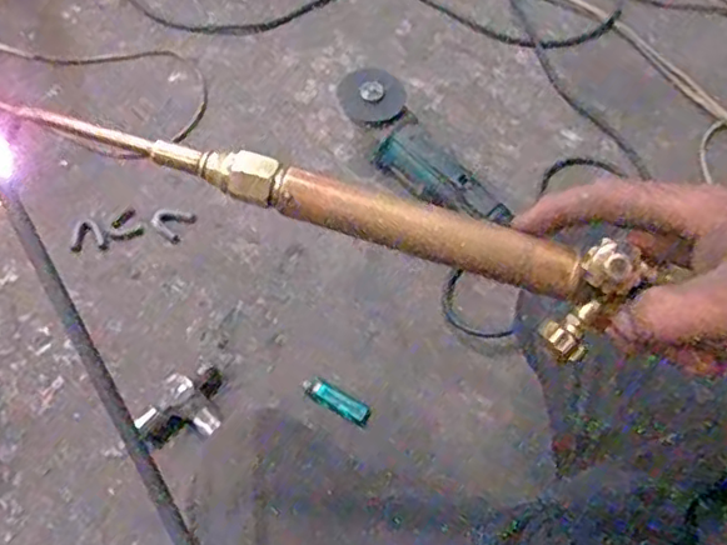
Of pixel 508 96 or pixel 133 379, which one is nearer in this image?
pixel 133 379

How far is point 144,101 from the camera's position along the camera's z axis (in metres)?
0.992

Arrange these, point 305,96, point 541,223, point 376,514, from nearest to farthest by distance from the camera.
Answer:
point 541,223 < point 376,514 < point 305,96

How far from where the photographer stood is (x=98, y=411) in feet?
2.712

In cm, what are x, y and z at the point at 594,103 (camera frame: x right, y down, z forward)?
(34.1, -25.1, 108.2)

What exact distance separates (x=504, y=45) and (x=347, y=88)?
0.309 metres

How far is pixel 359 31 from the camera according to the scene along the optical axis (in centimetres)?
110.0

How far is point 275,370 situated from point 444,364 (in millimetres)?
207

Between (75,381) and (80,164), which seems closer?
(75,381)

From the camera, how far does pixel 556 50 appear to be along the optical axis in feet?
3.659

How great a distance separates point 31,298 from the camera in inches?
34.50

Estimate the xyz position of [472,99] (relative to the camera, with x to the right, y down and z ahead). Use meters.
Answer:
(0.159, -0.254, 1.063)

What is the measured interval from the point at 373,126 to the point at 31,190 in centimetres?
45.5

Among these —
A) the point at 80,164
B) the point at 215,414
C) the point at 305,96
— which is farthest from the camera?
the point at 305,96

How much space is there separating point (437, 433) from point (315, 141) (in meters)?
0.431

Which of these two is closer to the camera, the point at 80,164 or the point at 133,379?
the point at 133,379

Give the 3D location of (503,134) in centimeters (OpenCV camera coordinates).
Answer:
(19.8, -19.6, 103.2)

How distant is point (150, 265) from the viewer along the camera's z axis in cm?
91.8

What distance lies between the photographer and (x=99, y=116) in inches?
40.47

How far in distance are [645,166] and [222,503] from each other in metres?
0.757

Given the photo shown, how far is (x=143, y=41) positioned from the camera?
41.97 inches

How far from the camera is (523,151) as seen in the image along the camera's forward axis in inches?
40.22

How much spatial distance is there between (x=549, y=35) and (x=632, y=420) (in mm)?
763
